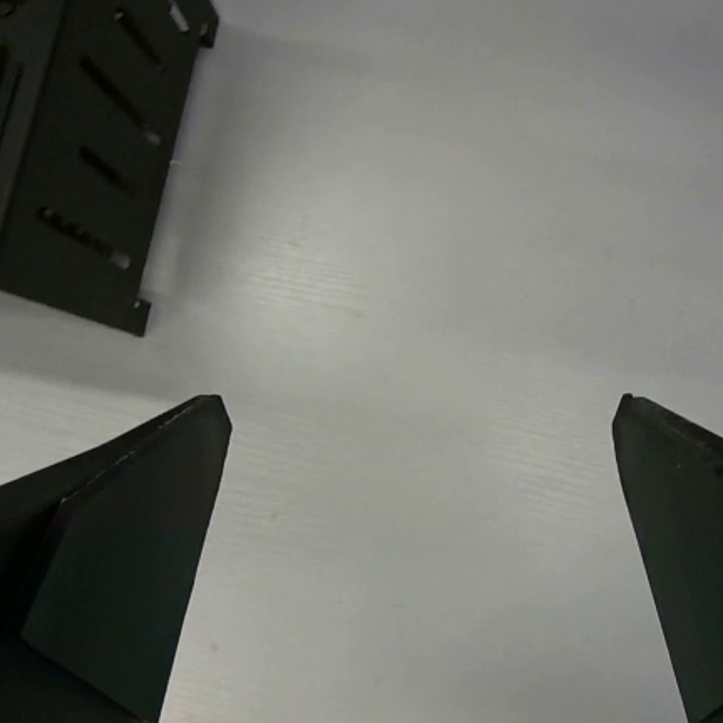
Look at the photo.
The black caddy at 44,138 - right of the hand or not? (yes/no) No.
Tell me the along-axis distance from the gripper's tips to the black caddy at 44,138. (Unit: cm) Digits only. 12.1
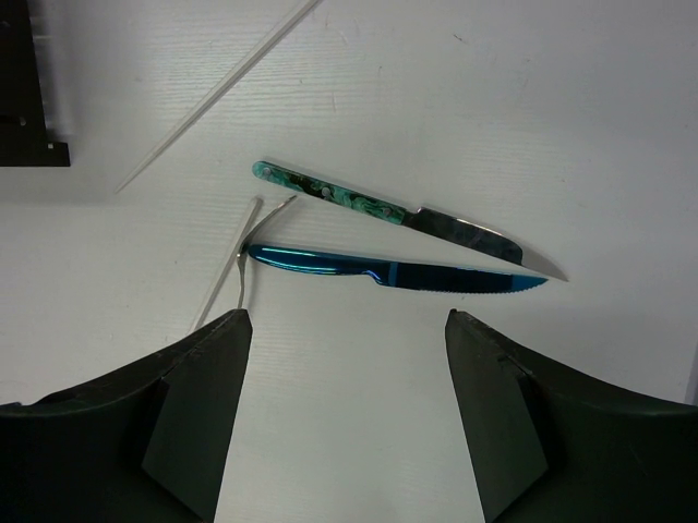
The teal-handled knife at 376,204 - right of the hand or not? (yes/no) Yes.
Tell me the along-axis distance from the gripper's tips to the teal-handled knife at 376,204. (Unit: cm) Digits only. 14.7
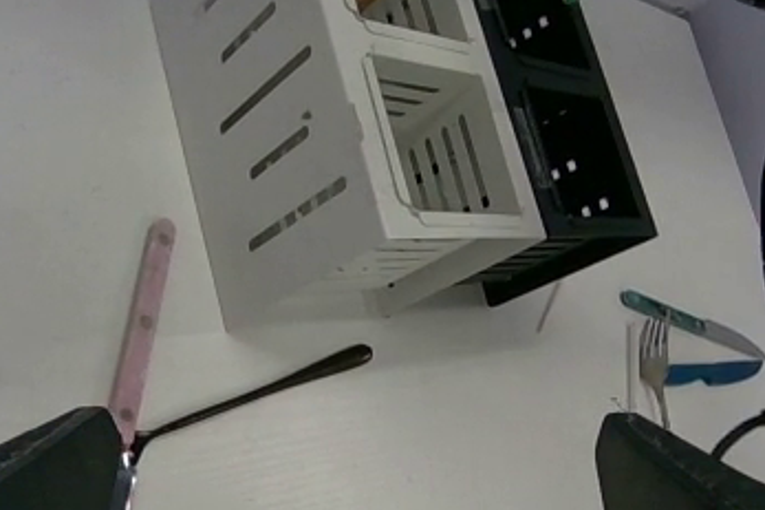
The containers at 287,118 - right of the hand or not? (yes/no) No.
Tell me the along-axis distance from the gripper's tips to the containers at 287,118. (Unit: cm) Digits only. 23.6
